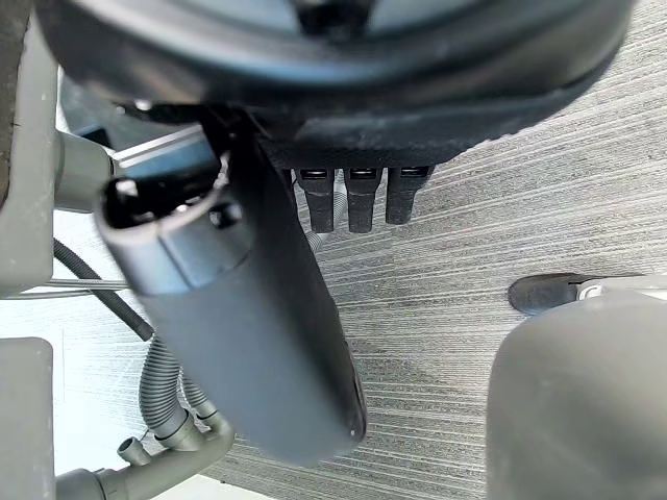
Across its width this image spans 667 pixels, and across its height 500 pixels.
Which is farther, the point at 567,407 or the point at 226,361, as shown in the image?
the point at 567,407

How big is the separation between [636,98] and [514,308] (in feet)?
1.24

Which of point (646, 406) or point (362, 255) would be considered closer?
point (646, 406)

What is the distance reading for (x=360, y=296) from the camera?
72.1cm

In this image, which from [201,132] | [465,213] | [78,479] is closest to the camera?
[201,132]

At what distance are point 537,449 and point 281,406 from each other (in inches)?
6.06

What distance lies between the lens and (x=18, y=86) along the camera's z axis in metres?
0.21

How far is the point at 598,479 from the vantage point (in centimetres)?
14.5

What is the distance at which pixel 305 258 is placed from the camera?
0.234 feet

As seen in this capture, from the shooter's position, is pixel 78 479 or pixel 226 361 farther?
pixel 78 479

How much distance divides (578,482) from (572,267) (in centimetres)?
46.7

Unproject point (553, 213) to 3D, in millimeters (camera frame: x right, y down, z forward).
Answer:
(362, -73, 531)

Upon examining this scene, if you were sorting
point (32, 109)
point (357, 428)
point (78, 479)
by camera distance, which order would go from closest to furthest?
point (357, 428)
point (32, 109)
point (78, 479)

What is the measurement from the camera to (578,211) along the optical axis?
0.51 metres

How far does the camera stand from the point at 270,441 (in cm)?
7.6

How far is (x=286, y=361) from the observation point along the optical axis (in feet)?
0.22

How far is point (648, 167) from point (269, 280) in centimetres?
64.8

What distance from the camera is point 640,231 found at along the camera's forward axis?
1.560 feet

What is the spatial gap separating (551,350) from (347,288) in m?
0.62

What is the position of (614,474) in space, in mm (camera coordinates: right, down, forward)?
(128, 102, 143)

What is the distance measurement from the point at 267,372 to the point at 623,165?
2.108ft

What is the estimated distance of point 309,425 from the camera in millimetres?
76

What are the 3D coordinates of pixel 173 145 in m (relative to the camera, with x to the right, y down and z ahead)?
(-0.027, -0.018, 0.052)
